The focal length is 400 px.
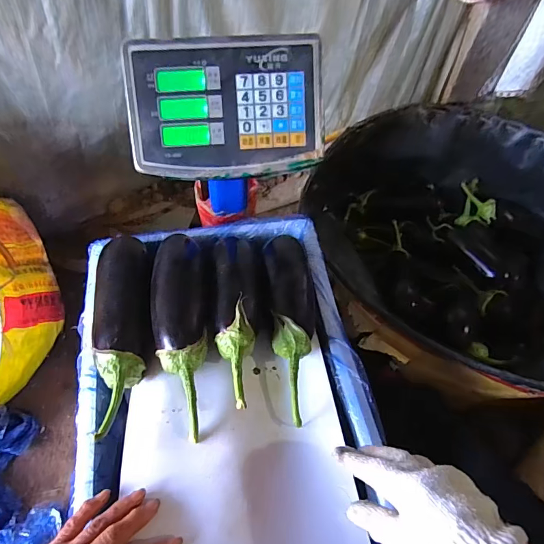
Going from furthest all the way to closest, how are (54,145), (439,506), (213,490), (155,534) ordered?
(54,145) > (213,490) > (155,534) > (439,506)

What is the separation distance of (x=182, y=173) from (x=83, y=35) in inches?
14.97

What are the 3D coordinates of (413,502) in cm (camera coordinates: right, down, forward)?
(11.2, 18.4, 29.4)

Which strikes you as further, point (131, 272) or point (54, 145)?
point (54, 145)

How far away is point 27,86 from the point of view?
29.65 inches

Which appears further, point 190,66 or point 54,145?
point 54,145

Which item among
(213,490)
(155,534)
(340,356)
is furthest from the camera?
(340,356)

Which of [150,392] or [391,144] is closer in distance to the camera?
[150,392]

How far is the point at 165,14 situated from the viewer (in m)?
0.75

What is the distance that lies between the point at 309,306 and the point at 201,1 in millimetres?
558

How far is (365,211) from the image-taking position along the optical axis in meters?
1.04

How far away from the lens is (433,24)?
33.21 inches

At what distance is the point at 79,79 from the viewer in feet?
2.52

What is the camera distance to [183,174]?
20.99 inches

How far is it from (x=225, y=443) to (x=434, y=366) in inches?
16.13

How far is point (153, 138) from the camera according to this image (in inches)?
20.46

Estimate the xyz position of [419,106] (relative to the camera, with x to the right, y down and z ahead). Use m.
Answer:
(0.288, -0.311, 0.893)

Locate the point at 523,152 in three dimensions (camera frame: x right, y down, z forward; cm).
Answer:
(50.0, -22.3, 89.9)

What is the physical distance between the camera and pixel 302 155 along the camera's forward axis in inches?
21.43

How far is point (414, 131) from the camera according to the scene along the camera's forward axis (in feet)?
3.06

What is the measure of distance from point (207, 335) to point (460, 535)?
0.31 metres

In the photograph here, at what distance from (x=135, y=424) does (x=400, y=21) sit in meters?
0.83

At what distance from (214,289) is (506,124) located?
0.73m
